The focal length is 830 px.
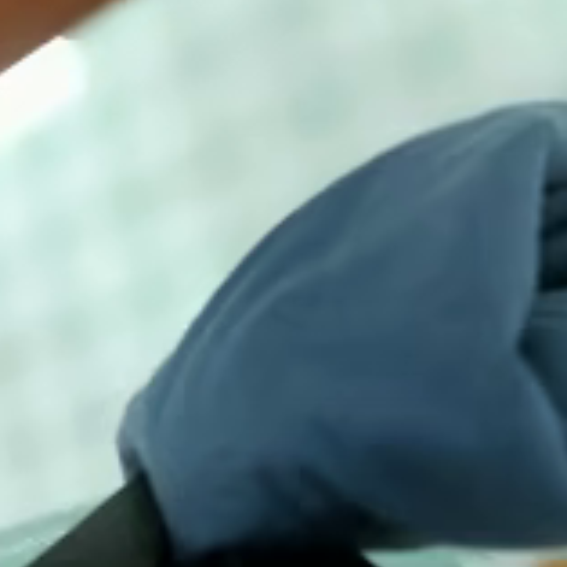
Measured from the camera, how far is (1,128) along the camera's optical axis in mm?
683

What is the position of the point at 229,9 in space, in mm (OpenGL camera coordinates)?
(-39, 196, -597)

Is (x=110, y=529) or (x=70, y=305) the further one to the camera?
(x=70, y=305)

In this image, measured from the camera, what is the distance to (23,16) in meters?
0.651

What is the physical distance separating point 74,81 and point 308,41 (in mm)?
200

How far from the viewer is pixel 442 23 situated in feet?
1.759

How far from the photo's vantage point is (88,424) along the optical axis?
0.641 meters

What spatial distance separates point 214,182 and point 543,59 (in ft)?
0.741

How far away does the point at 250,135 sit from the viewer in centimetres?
58.9

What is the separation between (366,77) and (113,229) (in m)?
0.221

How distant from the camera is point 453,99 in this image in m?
0.533

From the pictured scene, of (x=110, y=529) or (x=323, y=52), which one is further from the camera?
(x=323, y=52)

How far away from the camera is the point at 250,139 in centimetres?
58.9

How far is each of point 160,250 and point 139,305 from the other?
0.148 ft

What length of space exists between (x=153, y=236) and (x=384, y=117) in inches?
7.50

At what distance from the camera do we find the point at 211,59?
0.604 metres

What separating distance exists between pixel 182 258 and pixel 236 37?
161 mm

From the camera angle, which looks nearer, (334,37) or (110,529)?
(110,529)

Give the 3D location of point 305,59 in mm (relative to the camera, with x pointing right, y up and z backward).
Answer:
(14, 152, -573)

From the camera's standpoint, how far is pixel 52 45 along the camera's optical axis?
0.663m

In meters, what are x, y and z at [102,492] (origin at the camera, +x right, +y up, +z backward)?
(-0.141, -0.165, -0.633)
